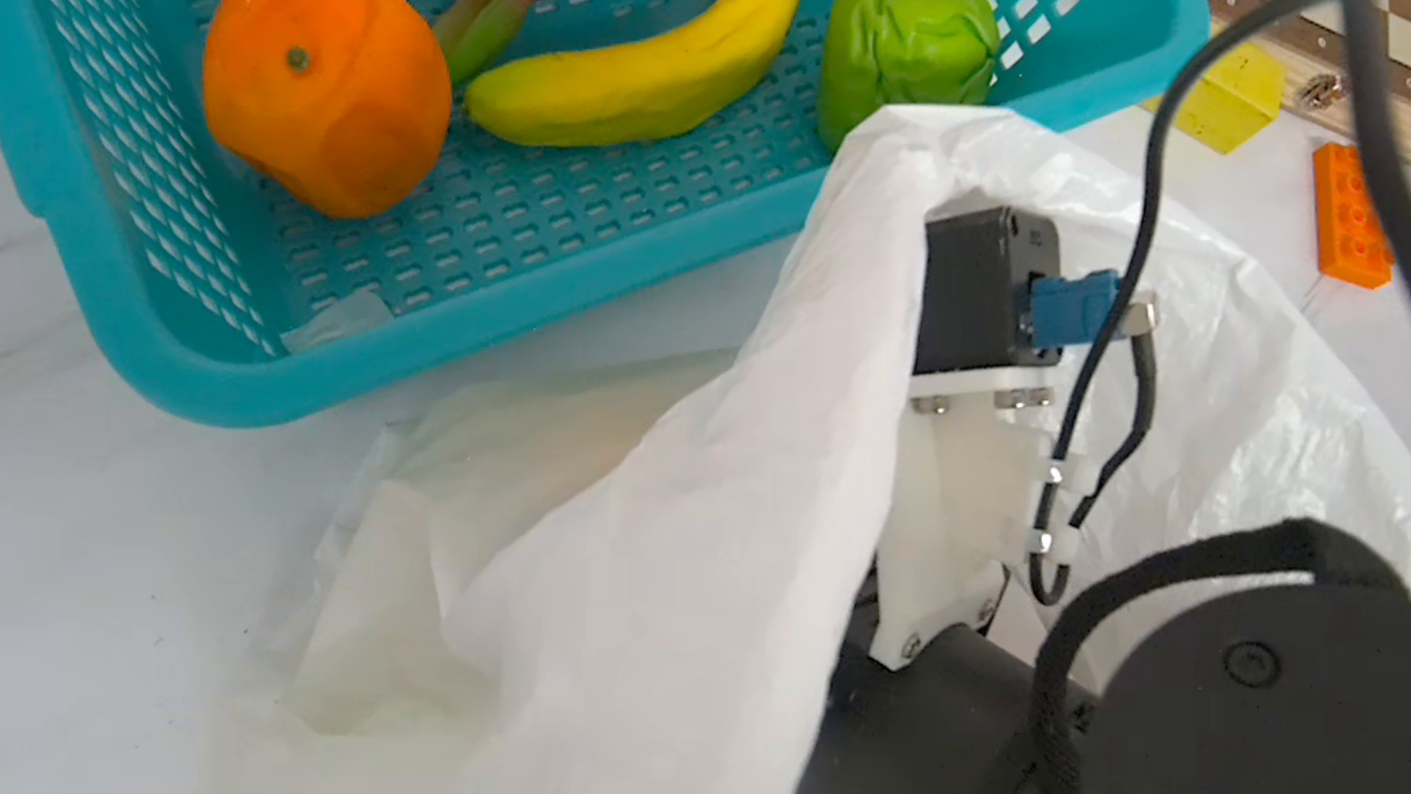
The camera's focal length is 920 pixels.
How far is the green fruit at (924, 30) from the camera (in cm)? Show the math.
True span ≈ 6.2 cm
Endpoints: (822, 62), (993, 9)
Span in pixels = √((993 − 822)² + (62 − 9)²) = 179 px
Distance = focal length × true span / span in pixels = 920 × 6.2 / 179 = 31.9 cm
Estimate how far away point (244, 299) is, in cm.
29.1
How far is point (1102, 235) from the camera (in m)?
0.220
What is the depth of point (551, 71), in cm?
32.6
